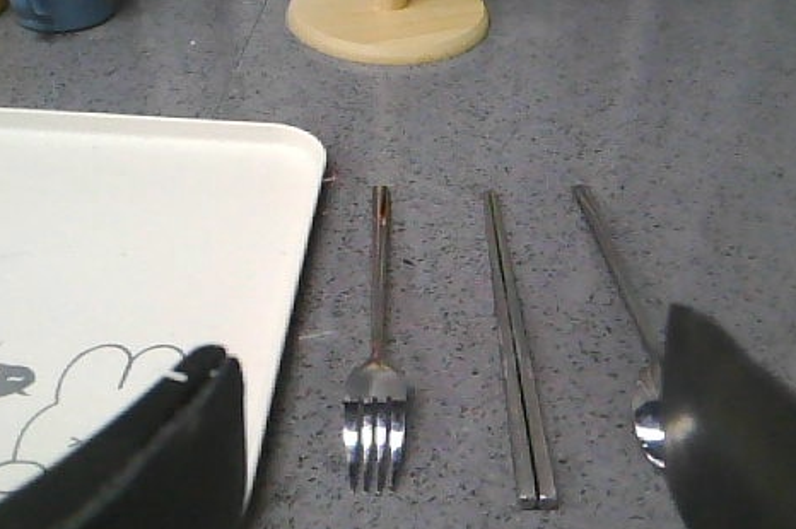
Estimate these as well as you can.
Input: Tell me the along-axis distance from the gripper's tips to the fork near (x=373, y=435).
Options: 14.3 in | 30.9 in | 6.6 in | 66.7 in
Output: 6.6 in
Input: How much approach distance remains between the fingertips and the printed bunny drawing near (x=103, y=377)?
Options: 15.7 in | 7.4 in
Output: 7.4 in
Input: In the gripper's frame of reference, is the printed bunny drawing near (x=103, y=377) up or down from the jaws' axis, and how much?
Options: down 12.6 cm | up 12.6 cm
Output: down 12.6 cm
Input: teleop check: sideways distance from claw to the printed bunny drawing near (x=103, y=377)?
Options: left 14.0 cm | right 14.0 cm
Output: left 14.0 cm
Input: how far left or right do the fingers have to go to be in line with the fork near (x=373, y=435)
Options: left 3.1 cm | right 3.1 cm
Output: left 3.1 cm
